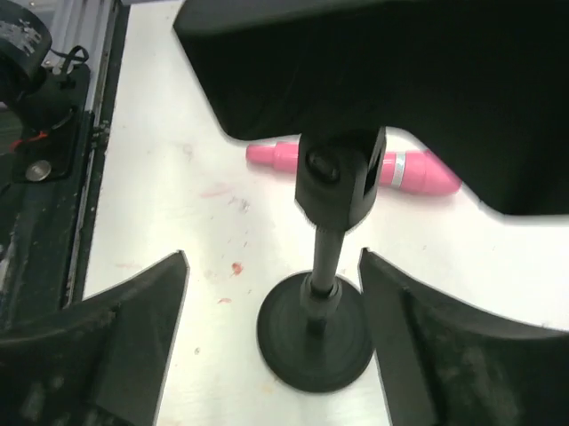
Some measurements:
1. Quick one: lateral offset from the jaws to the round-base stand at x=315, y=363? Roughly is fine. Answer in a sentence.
I'd say 3 cm to the right.
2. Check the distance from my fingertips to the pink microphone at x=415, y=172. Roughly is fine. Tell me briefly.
roughly 26 cm
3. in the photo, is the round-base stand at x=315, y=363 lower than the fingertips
Yes.
